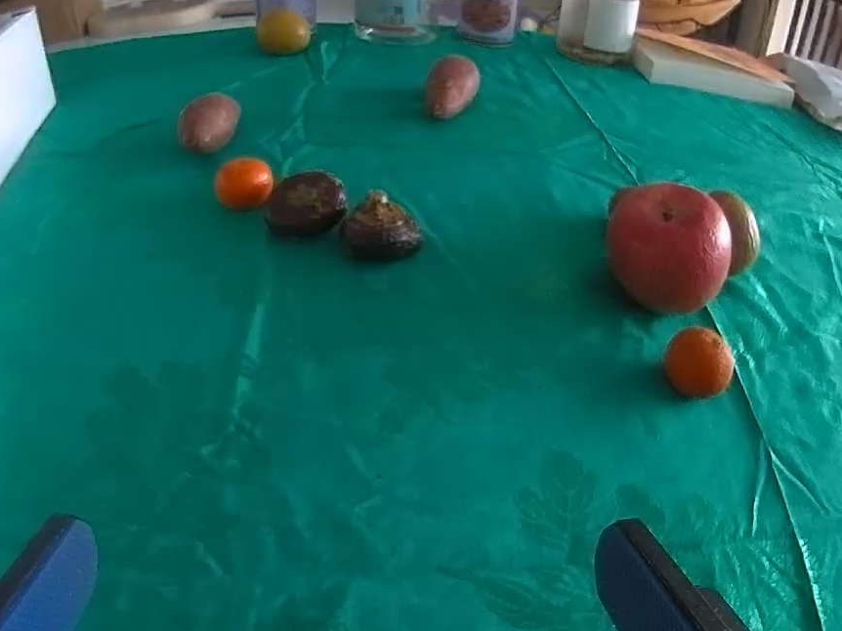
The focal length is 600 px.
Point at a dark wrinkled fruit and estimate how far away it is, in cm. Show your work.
Position in the image: (309, 202)
Edges: (264, 215), (345, 194)
Apparent size = sqrt((345 - 264)^2 + (215 - 194)^2) = 84 px
True size ≈ 4.1 cm
Depth = focal length * true size / apparent size = 600 * 4.1 / 84 = 29.3 cm
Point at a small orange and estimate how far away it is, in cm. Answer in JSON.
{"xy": [699, 365], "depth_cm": 21.2}
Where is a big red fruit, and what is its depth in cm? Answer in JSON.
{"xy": [667, 232], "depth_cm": 23.1}
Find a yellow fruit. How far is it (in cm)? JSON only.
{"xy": [281, 30], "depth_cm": 47.0}
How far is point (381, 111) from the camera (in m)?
0.400
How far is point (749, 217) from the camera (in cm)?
25.0
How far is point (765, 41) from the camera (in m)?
1.677
